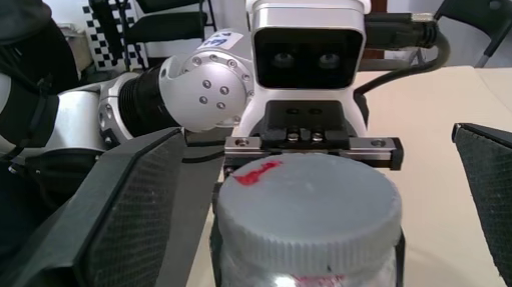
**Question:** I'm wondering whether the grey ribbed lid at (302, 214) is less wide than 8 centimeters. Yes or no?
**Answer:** yes

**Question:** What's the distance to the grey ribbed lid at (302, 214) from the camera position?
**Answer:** Close to 0.080 meters.

